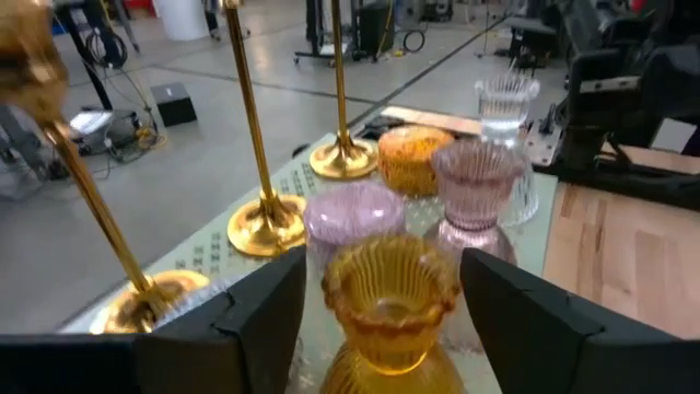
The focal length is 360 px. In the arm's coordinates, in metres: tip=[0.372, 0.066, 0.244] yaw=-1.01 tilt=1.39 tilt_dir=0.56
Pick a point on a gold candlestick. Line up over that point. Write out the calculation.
Gold candlestick: pixel (266, 224)
Where the gripper would land: (383, 291)
Error right in the picture ≈ -0.070 m
Error up in the picture ≈ 0.115 m
Picture right, in the arm's axes = (cos(yaw), sin(yaw)) = (cos(-1.01), sin(-1.01)) = (0.532, -0.847)
Picture up, in the arm's axes = (-sin(yaw), cos(yaw)) = (0.847, 0.532)
Move = error right × picture right + error up × picture up = -0.070 × (0.532, -0.847) + 0.115 × (0.847, 0.532) = (0.060, 0.120) m
Goal = tip + move = (0.372, 0.066) + (0.060, 0.120) = (0.432, 0.186) m
Distance to move = √(0.060² + 0.120²) = 0.134 m
Lined up before moving (within 0.02 m)? 0.134 ≥ 0.02, so no
